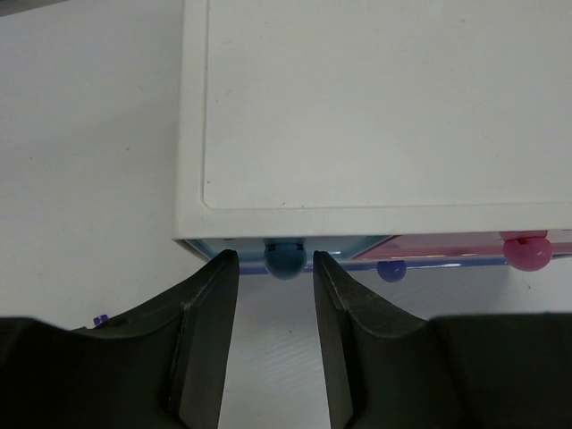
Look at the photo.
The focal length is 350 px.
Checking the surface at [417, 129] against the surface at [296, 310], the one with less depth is the surface at [417, 129].
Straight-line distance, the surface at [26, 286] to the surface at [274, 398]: 19.8 centimetres.
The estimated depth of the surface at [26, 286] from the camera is 25.3 centimetres.
